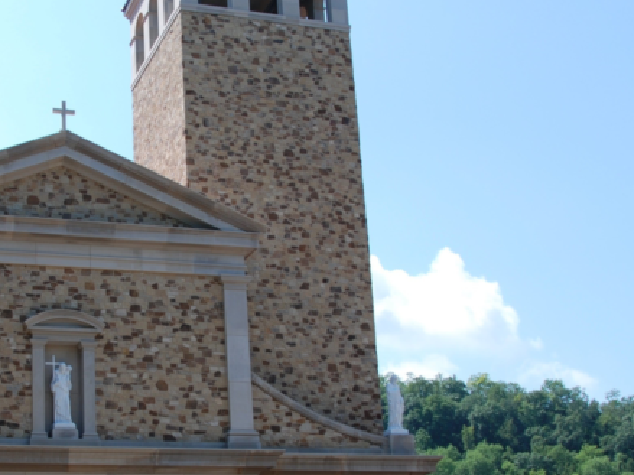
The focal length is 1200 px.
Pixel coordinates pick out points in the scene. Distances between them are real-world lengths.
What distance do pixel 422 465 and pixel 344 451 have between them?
175cm

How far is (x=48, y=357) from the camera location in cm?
2352

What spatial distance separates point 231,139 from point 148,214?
4.53 metres

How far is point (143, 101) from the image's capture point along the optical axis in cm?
3274

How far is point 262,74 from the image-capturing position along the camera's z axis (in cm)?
3033

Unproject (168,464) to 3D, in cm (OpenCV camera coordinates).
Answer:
(-291, 445, 2336)

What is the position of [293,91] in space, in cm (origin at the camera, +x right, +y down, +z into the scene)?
(-60, -366, 3057)

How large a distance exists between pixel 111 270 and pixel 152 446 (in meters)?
3.77

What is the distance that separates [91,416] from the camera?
23397mm

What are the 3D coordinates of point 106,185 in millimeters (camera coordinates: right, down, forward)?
(-4436, -1106, 25132)

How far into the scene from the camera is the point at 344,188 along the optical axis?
99.1ft

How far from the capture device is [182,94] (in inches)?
1147

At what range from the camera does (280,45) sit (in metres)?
30.8

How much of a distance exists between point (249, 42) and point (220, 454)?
1139cm

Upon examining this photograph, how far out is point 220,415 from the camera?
24.6 meters

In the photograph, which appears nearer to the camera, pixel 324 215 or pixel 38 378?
pixel 38 378

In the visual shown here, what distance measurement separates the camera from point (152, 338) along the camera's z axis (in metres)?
24.6

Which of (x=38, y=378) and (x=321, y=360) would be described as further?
(x=321, y=360)

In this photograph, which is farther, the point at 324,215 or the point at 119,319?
the point at 324,215

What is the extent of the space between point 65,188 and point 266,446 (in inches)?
271

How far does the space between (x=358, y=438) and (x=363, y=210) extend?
6387 mm
